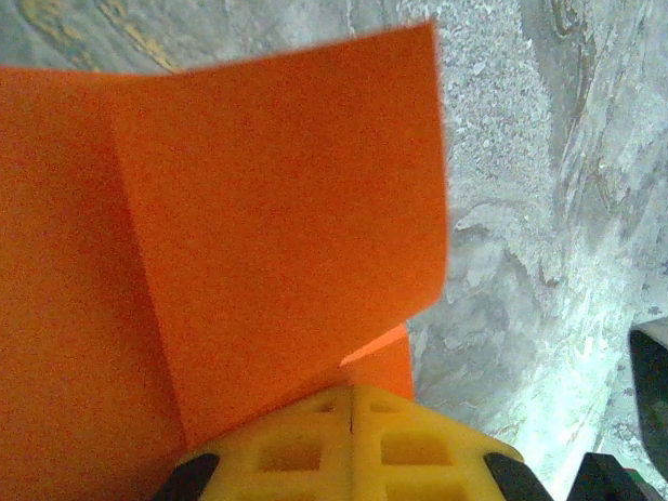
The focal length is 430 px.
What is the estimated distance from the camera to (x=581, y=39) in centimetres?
14.8

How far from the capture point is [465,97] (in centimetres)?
10.1

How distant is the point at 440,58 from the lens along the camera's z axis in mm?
90

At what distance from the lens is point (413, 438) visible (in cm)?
7.1

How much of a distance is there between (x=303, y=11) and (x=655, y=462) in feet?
0.418

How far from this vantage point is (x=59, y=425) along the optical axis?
0.051 m

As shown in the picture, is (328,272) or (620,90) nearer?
(328,272)

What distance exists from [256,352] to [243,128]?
0.110 feet

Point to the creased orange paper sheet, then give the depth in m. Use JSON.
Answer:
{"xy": [261, 207], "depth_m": 0.058}

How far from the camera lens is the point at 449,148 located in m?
0.102

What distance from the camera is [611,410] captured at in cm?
57.3

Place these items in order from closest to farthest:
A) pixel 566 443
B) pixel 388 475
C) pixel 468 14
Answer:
1. pixel 388 475
2. pixel 468 14
3. pixel 566 443

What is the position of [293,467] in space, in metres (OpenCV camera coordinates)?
(-0.007, 0.035, 0.069)

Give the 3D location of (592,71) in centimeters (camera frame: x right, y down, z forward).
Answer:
(10.3, -7.1, 16.5)

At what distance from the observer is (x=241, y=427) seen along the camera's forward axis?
7.3cm

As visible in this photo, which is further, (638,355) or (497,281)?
(497,281)

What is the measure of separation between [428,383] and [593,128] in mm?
141
